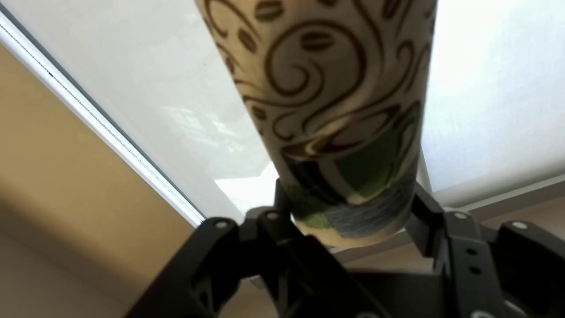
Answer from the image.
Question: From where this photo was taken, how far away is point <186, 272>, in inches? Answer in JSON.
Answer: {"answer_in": 3.6}

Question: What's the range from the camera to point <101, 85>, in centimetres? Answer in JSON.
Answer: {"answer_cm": 89.4}

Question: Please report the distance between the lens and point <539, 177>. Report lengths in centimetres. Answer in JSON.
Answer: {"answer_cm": 122.1}

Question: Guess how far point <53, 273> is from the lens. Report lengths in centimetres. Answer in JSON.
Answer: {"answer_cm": 119.7}

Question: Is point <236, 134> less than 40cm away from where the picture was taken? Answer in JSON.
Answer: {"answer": false}

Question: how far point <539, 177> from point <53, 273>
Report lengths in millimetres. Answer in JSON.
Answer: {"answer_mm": 1847}

